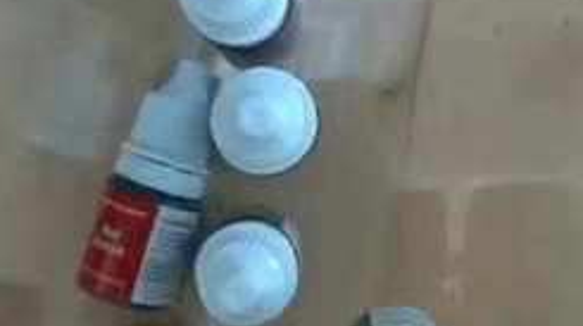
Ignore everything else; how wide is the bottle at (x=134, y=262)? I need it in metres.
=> 0.015 m.
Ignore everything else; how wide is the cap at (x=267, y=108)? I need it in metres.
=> 0.015 m.
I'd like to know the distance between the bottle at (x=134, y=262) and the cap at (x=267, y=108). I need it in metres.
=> 0.038 m.
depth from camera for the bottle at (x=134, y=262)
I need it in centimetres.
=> 13.1 cm.
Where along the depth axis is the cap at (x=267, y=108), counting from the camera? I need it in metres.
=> 0.112 m.
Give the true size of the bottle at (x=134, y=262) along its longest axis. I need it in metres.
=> 0.042 m.
